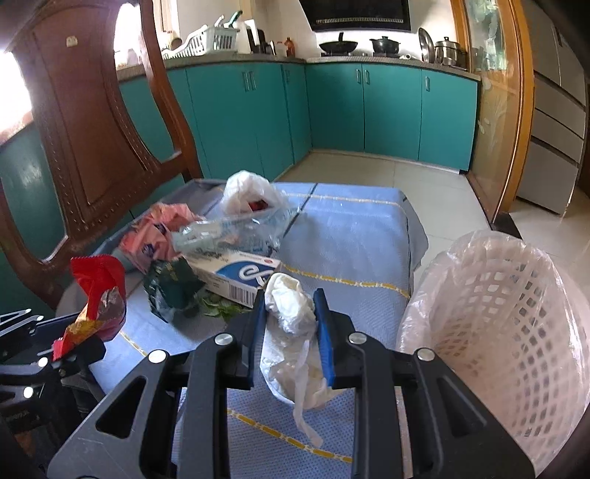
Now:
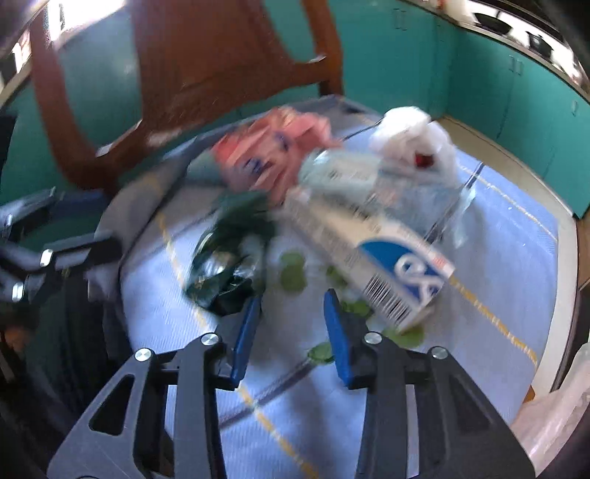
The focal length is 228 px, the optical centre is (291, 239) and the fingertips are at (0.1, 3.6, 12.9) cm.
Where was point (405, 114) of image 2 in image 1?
[236, 179]
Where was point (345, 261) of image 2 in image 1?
[214, 284]
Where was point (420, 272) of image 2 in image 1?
[256, 271]
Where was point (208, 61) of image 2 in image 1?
[102, 180]
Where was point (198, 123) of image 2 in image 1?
[106, 230]
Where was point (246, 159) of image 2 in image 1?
[142, 246]
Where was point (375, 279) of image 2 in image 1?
[230, 286]
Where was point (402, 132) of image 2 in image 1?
[235, 193]
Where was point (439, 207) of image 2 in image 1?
[271, 230]
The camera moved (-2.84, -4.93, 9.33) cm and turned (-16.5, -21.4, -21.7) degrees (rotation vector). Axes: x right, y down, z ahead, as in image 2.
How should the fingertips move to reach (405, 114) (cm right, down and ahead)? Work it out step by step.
In image 1: (236, 179)
Lens distortion: too large to triangulate
Estimated depth ≈ 18.0 cm
Right of the camera ≈ 11.3 cm
Down from the camera ≈ -12.5 cm
Offset = (right, down, depth) - fingertips = (11.3, -12.5, 18.0) - (0.1, 3.6, 12.9) = (11.2, -16.1, 5.1) cm
Would the fingertips close on that exact spot? no
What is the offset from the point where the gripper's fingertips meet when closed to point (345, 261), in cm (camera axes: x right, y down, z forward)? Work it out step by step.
In image 1: (214, 284)
Lens distortion: small
With the camera's turn undone = (214, 284) rotated by (16.5, 21.4, 21.7) degrees = (302, 204)
Shift in y = 204 - 261 = -57 px
Pixels from centre = 204 - 239 = -35 px
Depth = (focal length · move down - pixels from centre · move ahead) / shift = (228 · (-4.93) - (-35) · 9.33) / (-57) = (-1124.04 - (-326.55)) / (-57) = -797.49 / (-57) = 14.0 cm
Right of the camera = (x - centre x) · depth / focal length = (345 - 291) · 14.0 / 228 = 3.3 cm
Down from the camera = (y - centre y) · depth / focal length = (261 - 239) · 14.0 / 228 = 1.4 cm
Offset = (right, down, depth) - fingertips = (3.3, 1.4, 14.0) - (0.1, 3.6, 12.9) = (3.2, -2.2, 1.1) cm
Would the fingertips close on that exact spot? no
